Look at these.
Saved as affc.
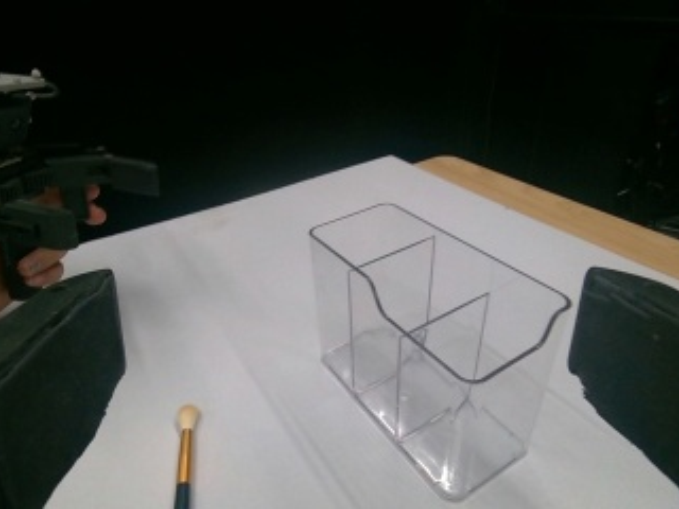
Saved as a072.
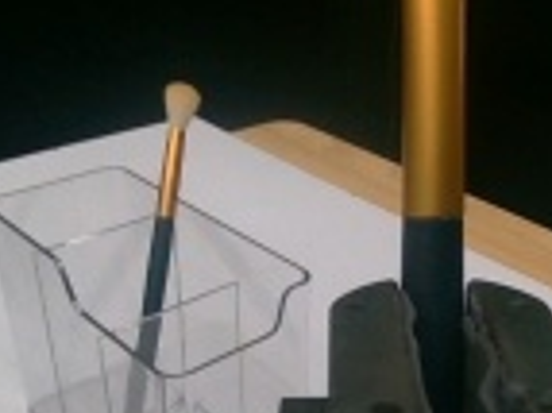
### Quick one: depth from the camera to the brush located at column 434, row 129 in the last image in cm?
8.3 centimeters

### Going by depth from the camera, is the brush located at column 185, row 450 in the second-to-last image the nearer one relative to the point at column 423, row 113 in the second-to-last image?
yes

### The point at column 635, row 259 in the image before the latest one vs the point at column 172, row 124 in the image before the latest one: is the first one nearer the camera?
yes

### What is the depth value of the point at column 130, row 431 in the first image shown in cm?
27.3 centimeters

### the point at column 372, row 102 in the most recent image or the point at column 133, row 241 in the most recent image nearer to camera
the point at column 133, row 241 in the most recent image

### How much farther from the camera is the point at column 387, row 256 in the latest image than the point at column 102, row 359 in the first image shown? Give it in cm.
43.3 centimeters

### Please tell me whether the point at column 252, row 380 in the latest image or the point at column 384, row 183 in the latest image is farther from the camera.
the point at column 384, row 183 in the latest image

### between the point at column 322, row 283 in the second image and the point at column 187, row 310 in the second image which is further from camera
the point at column 322, row 283 in the second image

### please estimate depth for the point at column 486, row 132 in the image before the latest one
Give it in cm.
152.8 centimeters

